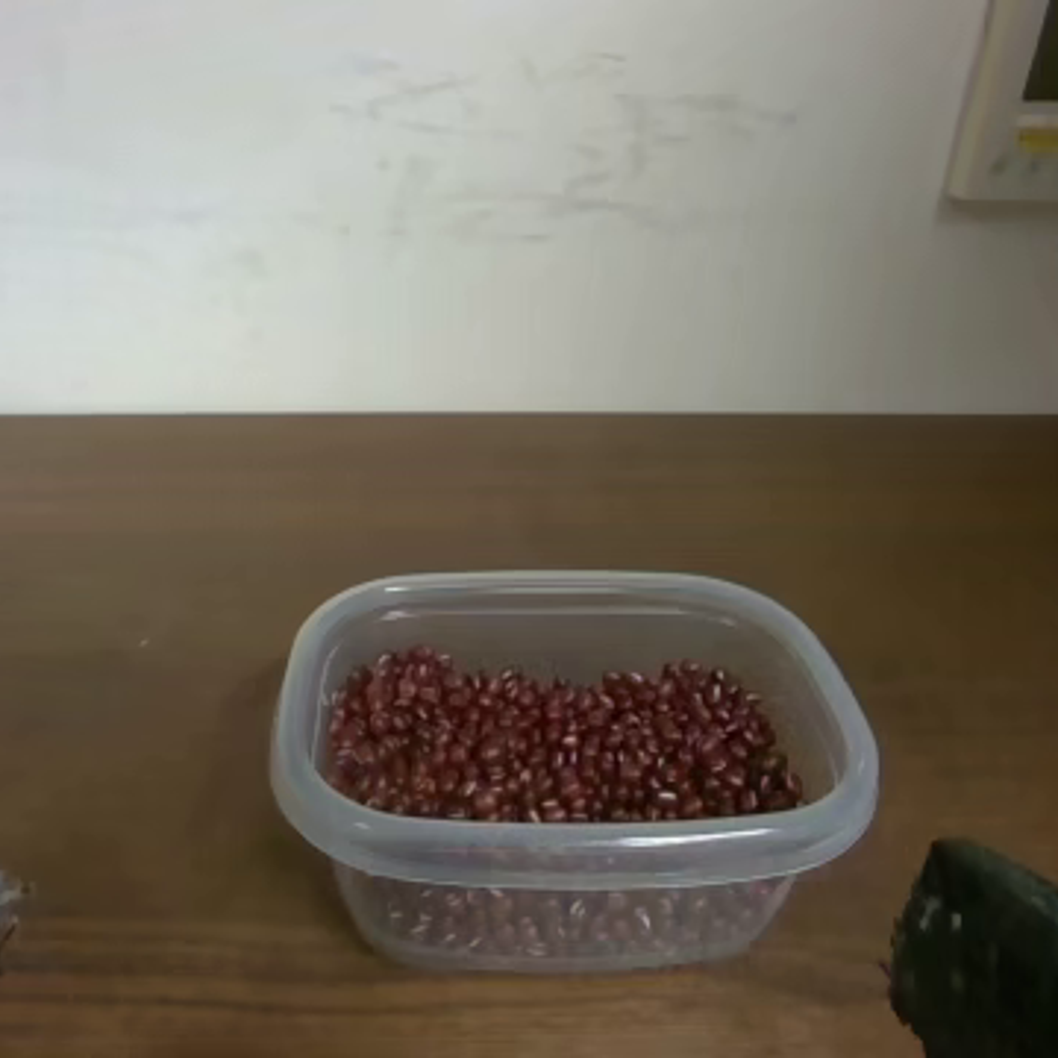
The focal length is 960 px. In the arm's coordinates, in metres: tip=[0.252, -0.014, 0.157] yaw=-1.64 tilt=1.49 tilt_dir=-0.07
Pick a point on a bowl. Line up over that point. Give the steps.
Bowl: at (627, 894)
Spot straight below the gripper: below the picture
Gap right in the picture ≈ 0.044 m
Gap up in the picture ≈ 0.105 m
Picture right, in the arm's axes = (cos(yaw), sin(yaw)) = (cos(-1.64), sin(-1.64)) = (-0.069, -0.998)
Picture up, in the arm's axes = (-sin(yaw), cos(yaw)) = (0.998, -0.069)
Move = gap right × picture right + gap up × picture up = 0.044 × (-0.069, -0.998) + 0.105 × (0.998, -0.069) = (0.102, -0.051) m
Target = tip + move = (0.252, -0.014) + (0.102, -0.051) = (0.354, -0.065) m
Length of the move = √(0.102² + (-0.051)²) = 0.114 m
Lined up before moving (within 0.02 m)? 0.114 ≥ 0.02, so no
